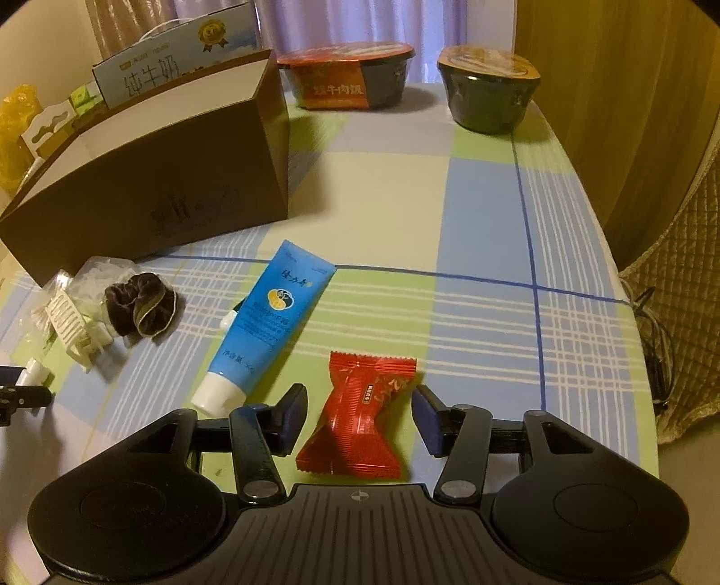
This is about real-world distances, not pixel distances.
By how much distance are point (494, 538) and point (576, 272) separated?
0.812 feet

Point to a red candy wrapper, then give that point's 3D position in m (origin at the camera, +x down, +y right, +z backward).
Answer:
[360,416], at (0.047, 0.001, -0.144)

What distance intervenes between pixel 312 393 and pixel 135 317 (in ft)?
0.484

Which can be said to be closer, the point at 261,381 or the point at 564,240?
the point at 261,381

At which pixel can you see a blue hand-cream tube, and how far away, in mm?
[270, 324], 209 mm

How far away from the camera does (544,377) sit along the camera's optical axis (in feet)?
0.604

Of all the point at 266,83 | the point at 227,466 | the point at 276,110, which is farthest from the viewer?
the point at 276,110

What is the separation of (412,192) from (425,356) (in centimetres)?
16.8

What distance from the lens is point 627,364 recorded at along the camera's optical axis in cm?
17.8

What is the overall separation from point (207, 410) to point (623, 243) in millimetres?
925

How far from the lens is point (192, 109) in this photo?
0.378 meters

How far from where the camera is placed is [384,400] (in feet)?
0.501

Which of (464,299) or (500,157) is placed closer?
(464,299)

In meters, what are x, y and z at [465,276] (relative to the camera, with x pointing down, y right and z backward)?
(-0.024, 0.077, -0.236)

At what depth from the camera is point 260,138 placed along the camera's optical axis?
22.3cm

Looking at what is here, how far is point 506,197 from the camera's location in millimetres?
285

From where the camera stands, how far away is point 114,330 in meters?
0.215

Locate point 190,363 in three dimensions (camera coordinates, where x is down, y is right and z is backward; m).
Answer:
(0.038, -0.119, -0.215)

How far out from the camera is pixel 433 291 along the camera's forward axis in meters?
0.230
